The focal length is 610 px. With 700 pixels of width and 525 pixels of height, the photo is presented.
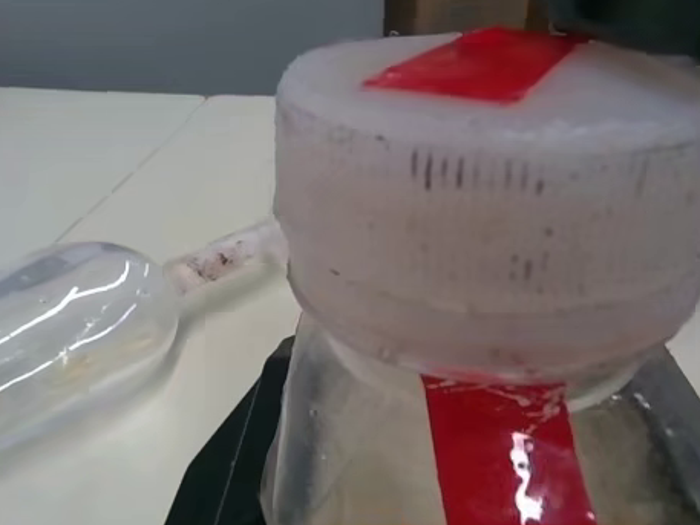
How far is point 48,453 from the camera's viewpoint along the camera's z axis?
0.237 metres

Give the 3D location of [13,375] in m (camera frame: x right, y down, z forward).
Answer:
(-0.118, 0.040, 0.220)

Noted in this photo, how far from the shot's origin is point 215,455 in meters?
0.068

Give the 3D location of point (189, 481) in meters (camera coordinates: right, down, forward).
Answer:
(-0.017, 0.024, 0.065)

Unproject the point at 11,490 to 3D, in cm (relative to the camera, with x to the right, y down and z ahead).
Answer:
(-12.2, 8.3, 22.3)

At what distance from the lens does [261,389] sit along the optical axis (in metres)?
0.073

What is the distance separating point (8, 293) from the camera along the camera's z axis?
8.89 inches

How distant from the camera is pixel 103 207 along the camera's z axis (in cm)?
40.6

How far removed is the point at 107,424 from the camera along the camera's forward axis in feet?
0.814

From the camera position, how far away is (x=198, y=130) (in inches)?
20.13

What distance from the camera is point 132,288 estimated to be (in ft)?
0.789

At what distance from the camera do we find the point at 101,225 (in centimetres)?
38.4
